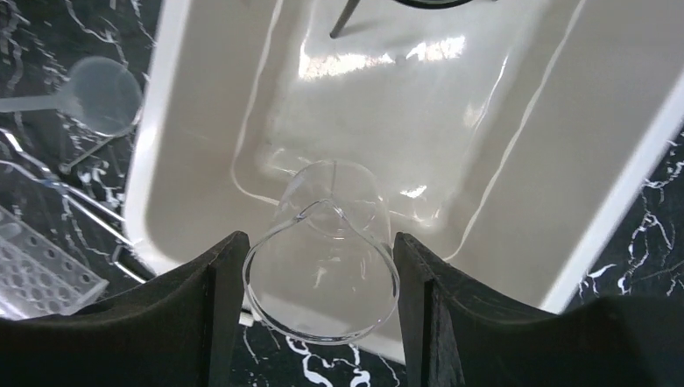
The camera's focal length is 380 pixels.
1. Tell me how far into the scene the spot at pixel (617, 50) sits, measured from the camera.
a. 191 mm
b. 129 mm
a.
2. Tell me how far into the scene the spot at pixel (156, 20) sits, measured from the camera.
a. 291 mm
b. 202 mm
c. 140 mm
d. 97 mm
a.
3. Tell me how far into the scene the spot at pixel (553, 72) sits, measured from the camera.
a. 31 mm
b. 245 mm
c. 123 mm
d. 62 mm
b.
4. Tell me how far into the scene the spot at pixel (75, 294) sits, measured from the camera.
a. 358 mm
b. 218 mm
a.
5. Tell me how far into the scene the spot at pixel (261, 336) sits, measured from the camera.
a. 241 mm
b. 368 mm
b.
